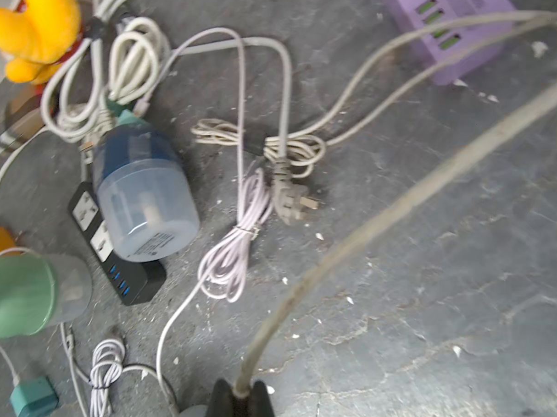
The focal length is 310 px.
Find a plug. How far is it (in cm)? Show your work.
Location: (291, 194)
Endpoints: (273, 176), (305, 216)
Span in the image = sqrt((305 - 273)^2 + (216 - 176)^2) = 51 px
Physical span ≈ 4.4 cm
Depth = focal length * physical span / span in the image = 310 * 4.4 / 51 = 26.7 cm
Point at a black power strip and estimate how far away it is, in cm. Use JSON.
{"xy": [138, 278], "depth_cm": 33.4}
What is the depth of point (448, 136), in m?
0.24
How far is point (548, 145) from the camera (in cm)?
21.1
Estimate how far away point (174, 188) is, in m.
0.28
